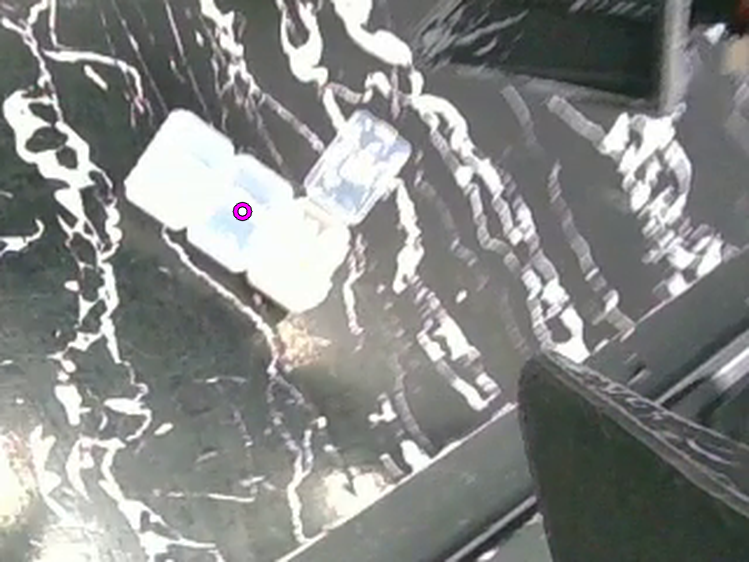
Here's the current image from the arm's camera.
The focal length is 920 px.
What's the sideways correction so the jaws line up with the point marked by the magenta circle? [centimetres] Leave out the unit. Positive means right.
-0.8
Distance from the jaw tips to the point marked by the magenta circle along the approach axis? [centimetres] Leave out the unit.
15.4
